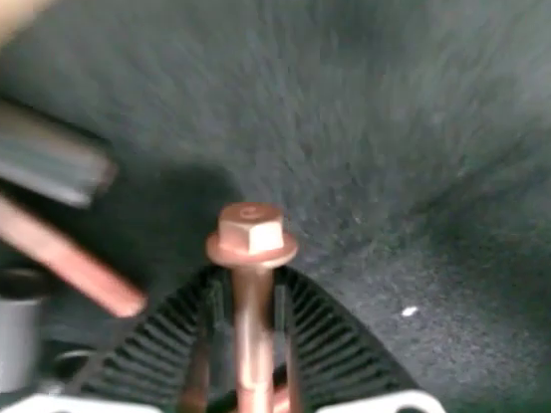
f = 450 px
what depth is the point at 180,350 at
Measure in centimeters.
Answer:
9
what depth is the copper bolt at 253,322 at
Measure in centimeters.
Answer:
12
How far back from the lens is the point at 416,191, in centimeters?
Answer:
13
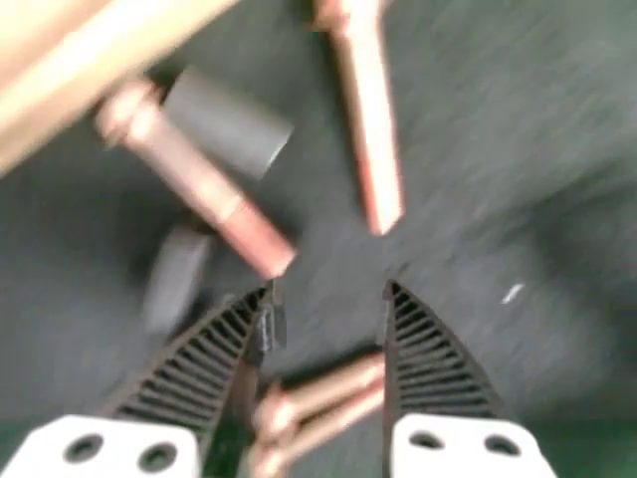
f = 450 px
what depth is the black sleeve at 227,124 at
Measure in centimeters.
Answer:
13
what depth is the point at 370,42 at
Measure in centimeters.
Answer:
12
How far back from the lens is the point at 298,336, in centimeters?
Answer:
16
